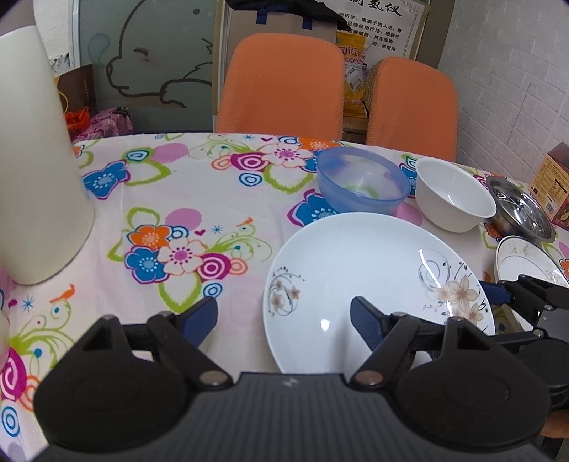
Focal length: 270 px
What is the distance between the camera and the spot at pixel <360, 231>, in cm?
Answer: 21.6
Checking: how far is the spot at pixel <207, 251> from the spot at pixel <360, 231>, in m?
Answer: 0.128
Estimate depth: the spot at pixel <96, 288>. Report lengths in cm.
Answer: 16.7
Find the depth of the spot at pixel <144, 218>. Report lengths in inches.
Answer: 9.0
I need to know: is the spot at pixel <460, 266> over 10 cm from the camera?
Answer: Yes.
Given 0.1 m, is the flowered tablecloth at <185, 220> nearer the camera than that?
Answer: No.
